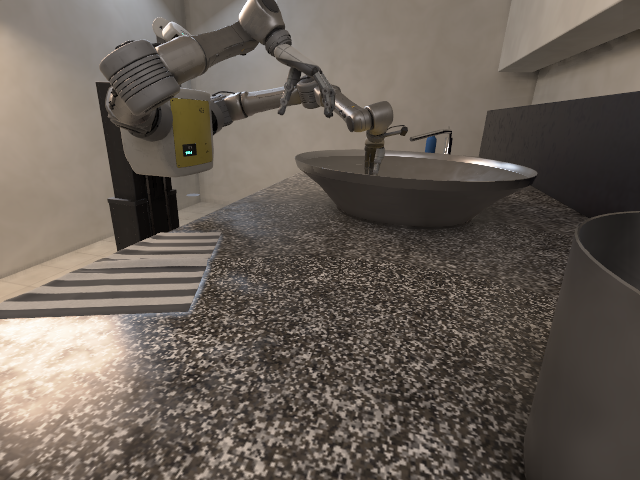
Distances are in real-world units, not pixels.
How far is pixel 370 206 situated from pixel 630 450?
81.9 cm

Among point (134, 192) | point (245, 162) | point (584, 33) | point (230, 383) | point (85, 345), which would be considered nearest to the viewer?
point (230, 383)

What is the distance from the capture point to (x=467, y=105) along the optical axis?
3640mm

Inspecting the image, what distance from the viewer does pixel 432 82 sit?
3.65 meters

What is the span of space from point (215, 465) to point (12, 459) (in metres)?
0.18

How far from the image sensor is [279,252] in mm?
797

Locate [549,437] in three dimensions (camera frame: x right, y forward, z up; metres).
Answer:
(0.178, 0.265, -0.154)

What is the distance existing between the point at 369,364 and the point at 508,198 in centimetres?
131.6

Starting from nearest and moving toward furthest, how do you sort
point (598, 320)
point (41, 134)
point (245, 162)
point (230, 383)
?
point (598, 320), point (230, 383), point (41, 134), point (245, 162)

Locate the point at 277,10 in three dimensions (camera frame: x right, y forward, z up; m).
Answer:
(-0.097, 0.777, 0.524)

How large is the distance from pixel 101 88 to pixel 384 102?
35.77 inches

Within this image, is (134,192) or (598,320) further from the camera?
(134,192)

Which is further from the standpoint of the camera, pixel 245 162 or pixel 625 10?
pixel 245 162

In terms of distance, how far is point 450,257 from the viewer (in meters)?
0.81

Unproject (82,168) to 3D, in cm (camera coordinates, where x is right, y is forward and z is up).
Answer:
(-211.6, 303.2, 63.7)

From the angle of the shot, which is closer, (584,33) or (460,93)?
(584,33)

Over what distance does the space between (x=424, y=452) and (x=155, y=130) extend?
3.387ft

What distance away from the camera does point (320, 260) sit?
2.499 feet

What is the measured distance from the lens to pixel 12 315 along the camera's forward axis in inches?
20.35

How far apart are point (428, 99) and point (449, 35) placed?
0.62 metres

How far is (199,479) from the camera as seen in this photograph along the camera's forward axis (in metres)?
0.30

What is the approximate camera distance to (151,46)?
597mm

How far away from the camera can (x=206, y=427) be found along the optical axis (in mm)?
348
